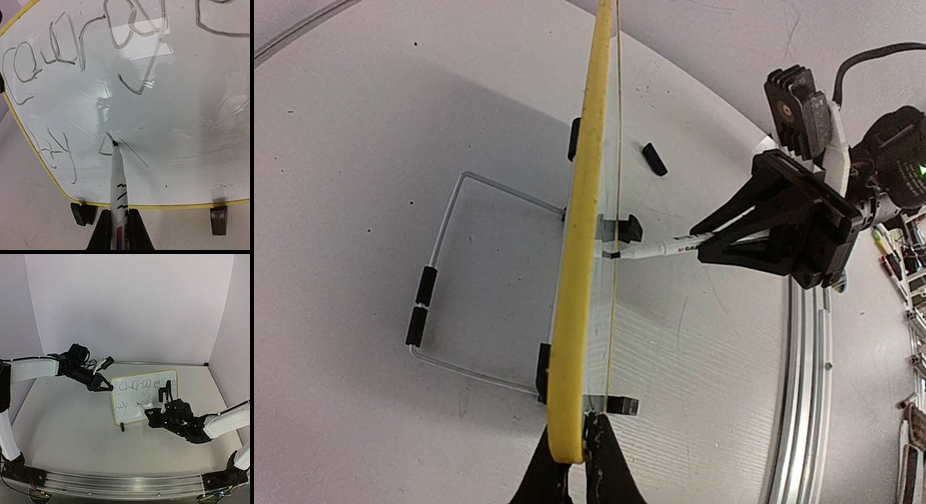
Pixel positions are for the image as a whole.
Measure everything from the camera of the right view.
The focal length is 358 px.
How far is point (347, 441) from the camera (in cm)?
17.8
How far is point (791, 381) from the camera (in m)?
0.35
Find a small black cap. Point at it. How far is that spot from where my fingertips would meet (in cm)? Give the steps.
Where the fingertips would meet: at (581, 426), depth ≈ 9.4 cm
Small black cap: at (654, 158), depth ≈ 40.5 cm
Forward = object depth − fingertip depth = 40.5 − 9.4 = 31.1 cm
Right of the fingertips ≈ 8.5 cm
Down from the fingertips ≈ -15.3 cm
Straight-line distance = √(forward² + right² + down²) = √(31.1² + 8.5² + (-15.3)²) = 35.7 cm
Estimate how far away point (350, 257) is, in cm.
23.1
